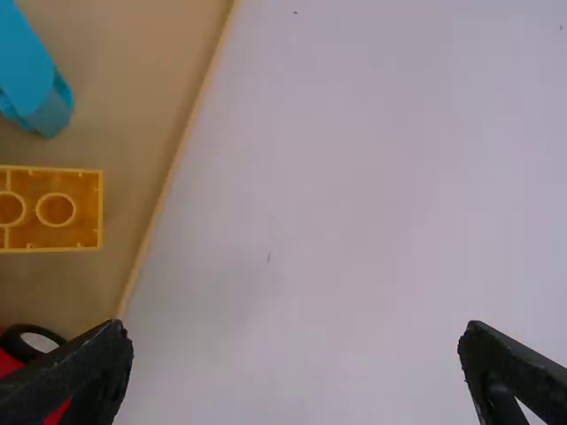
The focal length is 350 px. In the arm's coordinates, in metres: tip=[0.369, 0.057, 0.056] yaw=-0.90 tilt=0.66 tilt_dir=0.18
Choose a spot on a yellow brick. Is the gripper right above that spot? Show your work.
Yellow brick: at (56, 210)
Spot straight below the gripper: (233, 301)
Gap right in the picture: about -0.075 m
Gap up in the picture: about 0.041 m
Picture right, in the arm's axes = (cos(yaw), sin(yaw)) = (cos(-0.90), sin(-0.90)) = (0.622, -0.783)
Picture up, in the arm's axes = (-sin(yaw), cos(yaw)) = (0.783, 0.622)
Move = gap right * picture right + gap up * picture up = -0.075 * (0.622, -0.783) + 0.041 * (0.783, 0.622) = (-0.015, 0.084) m
Target = tip + move = (0.369, 0.057) + (-0.015, 0.084) = (0.354, 0.141) m
Length of the move = sqrt((-0.015)^2 + 0.084^2) = 0.085 m
Lined up (within 0.02 m)? 0.085 >= 0.02, so no
